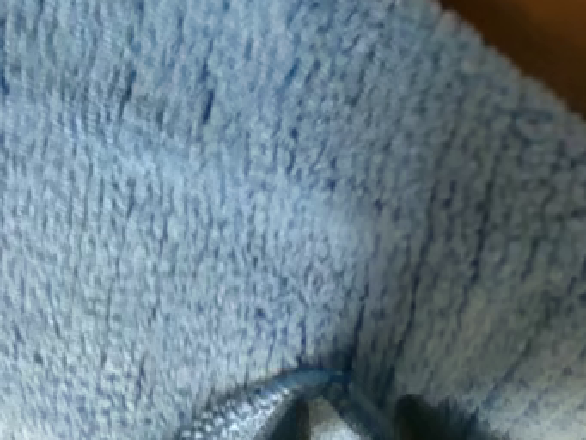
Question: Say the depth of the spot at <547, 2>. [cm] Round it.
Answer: 9 centimeters

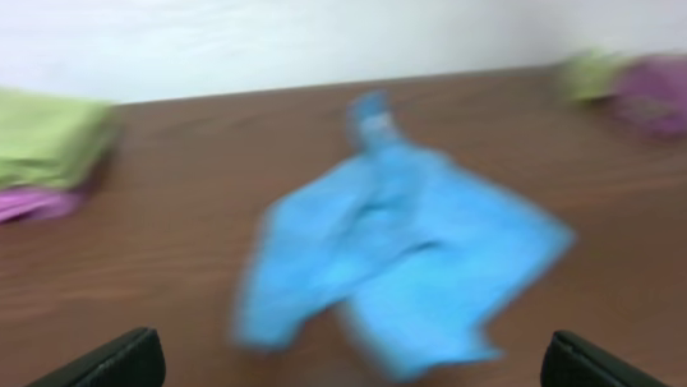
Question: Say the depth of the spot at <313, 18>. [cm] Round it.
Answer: 60 centimeters

